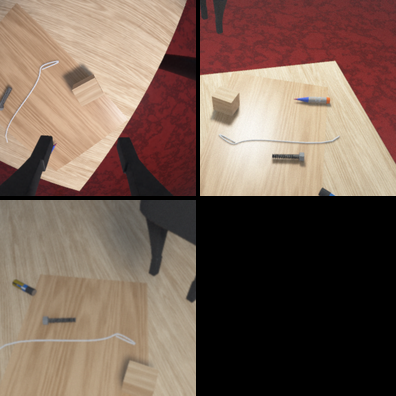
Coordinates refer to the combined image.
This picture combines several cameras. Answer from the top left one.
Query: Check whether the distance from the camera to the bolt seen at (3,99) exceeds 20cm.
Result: yes
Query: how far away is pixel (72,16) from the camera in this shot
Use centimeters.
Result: 30.7cm
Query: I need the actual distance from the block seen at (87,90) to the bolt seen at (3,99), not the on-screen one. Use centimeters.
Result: 22.3cm
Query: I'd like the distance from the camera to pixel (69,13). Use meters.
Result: 0.303m
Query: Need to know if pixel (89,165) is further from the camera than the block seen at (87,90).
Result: yes
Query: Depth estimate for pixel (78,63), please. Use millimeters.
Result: 343mm
